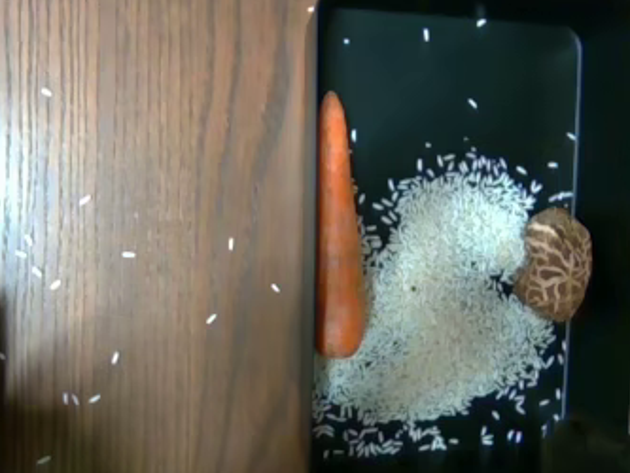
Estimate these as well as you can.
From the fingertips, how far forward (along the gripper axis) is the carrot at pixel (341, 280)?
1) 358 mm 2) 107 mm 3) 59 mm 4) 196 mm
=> 4
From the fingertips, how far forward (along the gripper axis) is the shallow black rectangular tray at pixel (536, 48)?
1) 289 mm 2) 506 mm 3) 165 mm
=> 1
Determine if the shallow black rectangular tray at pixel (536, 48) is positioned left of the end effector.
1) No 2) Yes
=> 1
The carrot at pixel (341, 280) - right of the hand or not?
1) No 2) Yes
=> 2
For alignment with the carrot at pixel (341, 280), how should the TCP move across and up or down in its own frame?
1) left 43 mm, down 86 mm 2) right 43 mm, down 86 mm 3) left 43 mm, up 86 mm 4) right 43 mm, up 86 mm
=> 2
